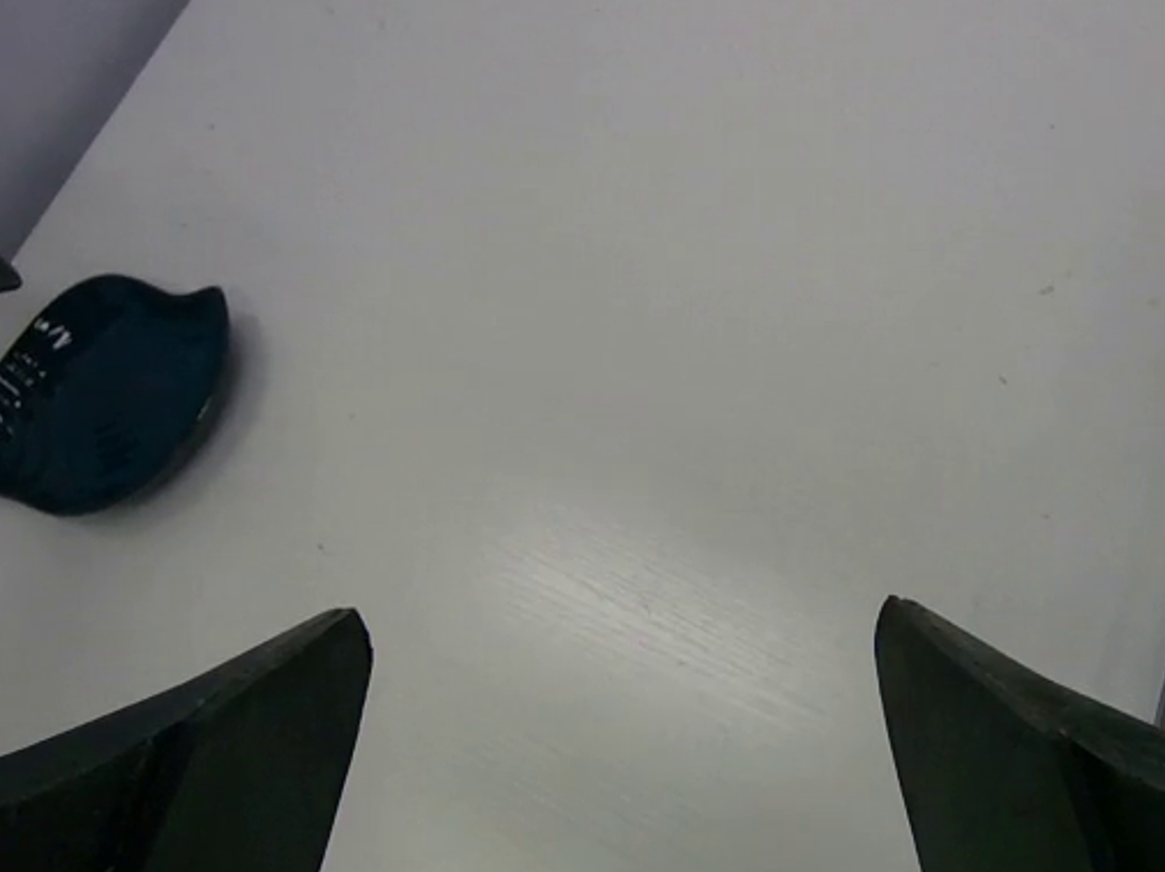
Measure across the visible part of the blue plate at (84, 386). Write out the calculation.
Physical size ~ 15.5 cm
Edge pixels: (16, 502), (187, 293)
Size in the image = sqrt((187 - 16)**2 + (502 - 293)**2) = 270 px
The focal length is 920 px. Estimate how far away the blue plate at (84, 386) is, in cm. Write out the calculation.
Depth = focal length * physical size / size in the image = 920 * 15.5 / 270 = 52.8 cm
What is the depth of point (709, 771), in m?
0.394
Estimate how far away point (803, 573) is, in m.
0.411
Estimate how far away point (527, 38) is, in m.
0.565
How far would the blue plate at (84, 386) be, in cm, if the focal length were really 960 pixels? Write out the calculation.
Depth = focal length * physical size / size in the image = 960 * 15.5 / 270 = 55.1 cm
